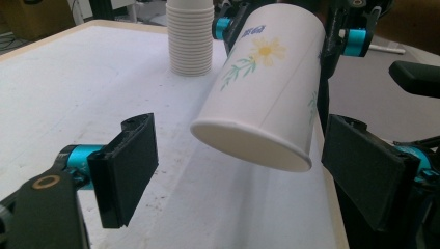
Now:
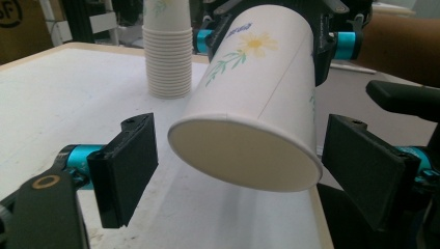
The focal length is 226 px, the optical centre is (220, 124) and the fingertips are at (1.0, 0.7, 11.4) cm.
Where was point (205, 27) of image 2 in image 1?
[224, 14]
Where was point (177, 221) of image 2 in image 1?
[200, 186]
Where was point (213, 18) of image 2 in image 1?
[232, 3]
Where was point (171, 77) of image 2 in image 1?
[193, 55]
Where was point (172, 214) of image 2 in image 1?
[196, 179]
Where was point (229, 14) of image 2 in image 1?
[247, 2]
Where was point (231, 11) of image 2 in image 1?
[250, 0]
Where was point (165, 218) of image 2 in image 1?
[190, 182]
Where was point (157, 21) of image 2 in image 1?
out of view
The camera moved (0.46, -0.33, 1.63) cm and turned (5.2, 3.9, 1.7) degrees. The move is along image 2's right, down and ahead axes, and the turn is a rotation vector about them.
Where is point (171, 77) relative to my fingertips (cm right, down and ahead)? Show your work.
In image 1: (193, 55)
Lens distortion: small
With the camera's turn undone = (193, 55) rotated by (-5.2, -3.9, -1.7) degrees = (176, 77)
Parallax in x = 176 - 171 = 5 px, too small to triangulate
Estimated depth ~ 33.7 cm
Right of the camera = (x - centre x) * depth / focal length = (171 - 220) * 33.7 / 226 = -7.3 cm
Down from the camera = (y - centre y) * depth / focal length = (77 - 124) * 33.7 / 226 = -7.0 cm
From the fingertips = (right, down, depth) - fingertips = (-7.3, -7.0, 33.7) - (1.0, 0.7, 11.4) = (-8.3, -7.7, 22.3) cm
If I closed now, would that point be between the fingertips? no
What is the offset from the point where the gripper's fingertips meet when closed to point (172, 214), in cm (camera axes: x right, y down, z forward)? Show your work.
In image 1: (196, 179)
Lens distortion: small, but the point shifts too little to triangulate reliably
Estimated depth ~ 18.9 cm
Right of the camera = (x - centre x) * depth / focal length = (172 - 220) * 18.9 / 226 = -4.0 cm
Down from the camera = (y - centre y) * depth / focal length = (214 - 124) * 18.9 / 226 = 7.5 cm
From the fingertips = (right, down, depth) - fingertips = (-4.0, 7.5, 18.9) - (1.0, 0.7, 11.4) = (-5.0, 6.8, 7.5) cm
If I closed now, would that point be between the fingertips? no
